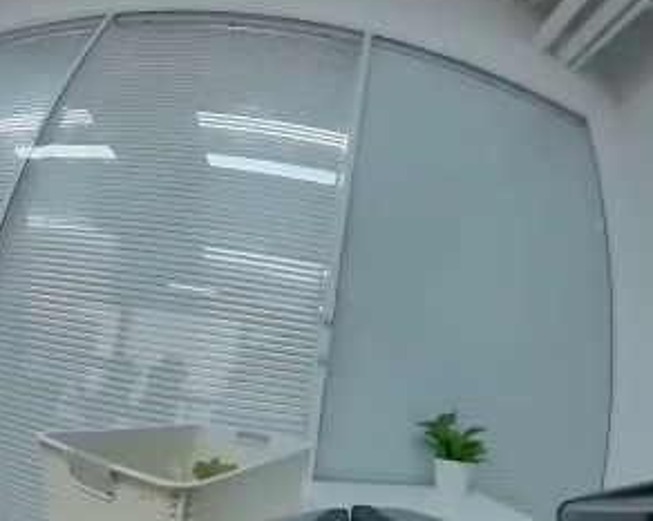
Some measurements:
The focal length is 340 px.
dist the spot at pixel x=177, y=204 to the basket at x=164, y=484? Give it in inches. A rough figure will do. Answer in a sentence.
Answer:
That's roughly 34 inches.
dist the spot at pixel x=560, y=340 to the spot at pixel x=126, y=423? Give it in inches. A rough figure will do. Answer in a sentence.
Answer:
That's roughly 54 inches.
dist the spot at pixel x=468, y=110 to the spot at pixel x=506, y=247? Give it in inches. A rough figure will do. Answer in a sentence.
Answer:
That's roughly 22 inches.
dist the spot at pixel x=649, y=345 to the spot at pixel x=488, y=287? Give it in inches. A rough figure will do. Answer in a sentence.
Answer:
That's roughly 28 inches.
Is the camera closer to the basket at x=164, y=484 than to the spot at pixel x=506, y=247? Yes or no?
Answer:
yes
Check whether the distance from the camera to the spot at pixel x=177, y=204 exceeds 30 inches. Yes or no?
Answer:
yes
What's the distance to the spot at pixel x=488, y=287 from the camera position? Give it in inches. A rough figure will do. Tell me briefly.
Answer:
About 40 inches.
